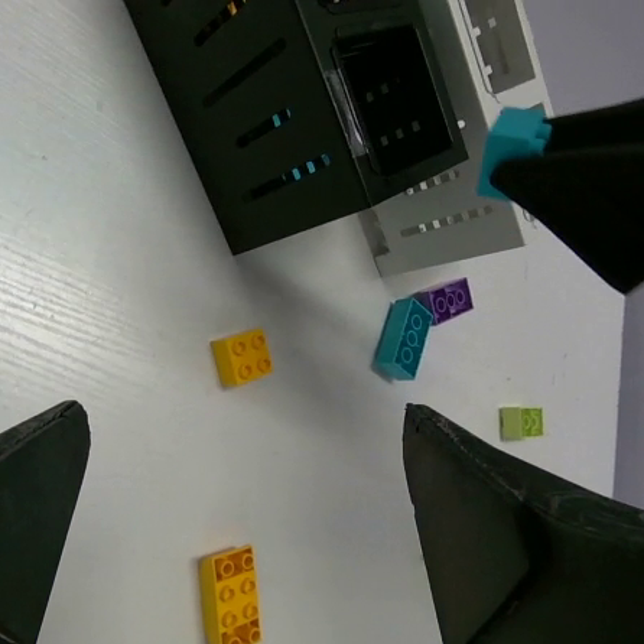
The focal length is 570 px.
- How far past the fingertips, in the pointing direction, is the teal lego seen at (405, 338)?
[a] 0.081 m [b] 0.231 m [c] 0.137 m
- b
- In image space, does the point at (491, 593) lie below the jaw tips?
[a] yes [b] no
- a
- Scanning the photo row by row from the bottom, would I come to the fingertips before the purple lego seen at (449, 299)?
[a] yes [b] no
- a
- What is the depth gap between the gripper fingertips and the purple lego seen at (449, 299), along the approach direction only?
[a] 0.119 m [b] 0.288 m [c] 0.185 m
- b
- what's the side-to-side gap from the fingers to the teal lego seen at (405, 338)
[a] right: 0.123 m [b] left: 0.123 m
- a
